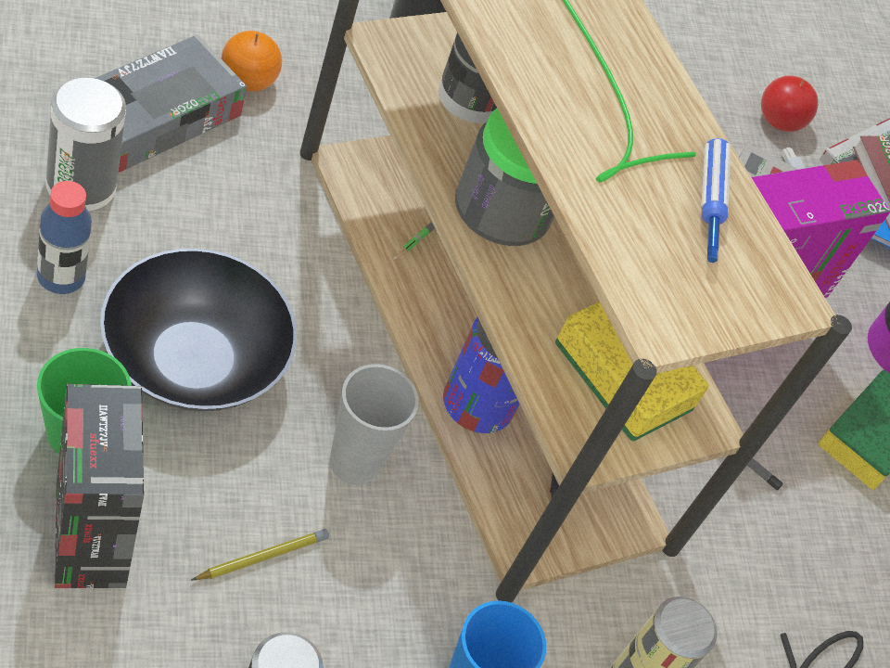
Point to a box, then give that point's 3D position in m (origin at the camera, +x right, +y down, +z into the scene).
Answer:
(98, 485), at (-0.257, 0.113, 1.189)

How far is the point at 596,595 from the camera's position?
142.3 centimetres

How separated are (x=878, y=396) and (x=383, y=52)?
59.7 cm

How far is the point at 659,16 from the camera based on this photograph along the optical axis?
74.74 inches

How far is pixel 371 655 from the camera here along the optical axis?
4.385ft

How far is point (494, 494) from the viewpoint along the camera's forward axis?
144.4cm

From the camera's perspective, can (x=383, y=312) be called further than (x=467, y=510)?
Yes

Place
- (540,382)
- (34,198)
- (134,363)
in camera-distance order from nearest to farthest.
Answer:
(540,382), (134,363), (34,198)

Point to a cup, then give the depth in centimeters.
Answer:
(375,406), 141.1 centimeters

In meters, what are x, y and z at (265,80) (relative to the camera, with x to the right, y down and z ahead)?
(-0.184, -0.260, 1.639)

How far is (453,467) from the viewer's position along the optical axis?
1451 millimetres

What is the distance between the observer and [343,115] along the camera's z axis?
1681mm

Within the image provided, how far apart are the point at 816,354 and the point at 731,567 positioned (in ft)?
1.09

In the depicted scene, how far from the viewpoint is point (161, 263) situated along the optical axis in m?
1.46

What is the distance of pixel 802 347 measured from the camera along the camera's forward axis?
1.65m

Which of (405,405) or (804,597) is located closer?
(405,405)

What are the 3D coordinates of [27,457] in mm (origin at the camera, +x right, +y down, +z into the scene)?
(-356, 105, 1363)

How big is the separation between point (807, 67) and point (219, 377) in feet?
2.83

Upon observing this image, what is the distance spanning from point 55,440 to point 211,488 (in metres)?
0.14
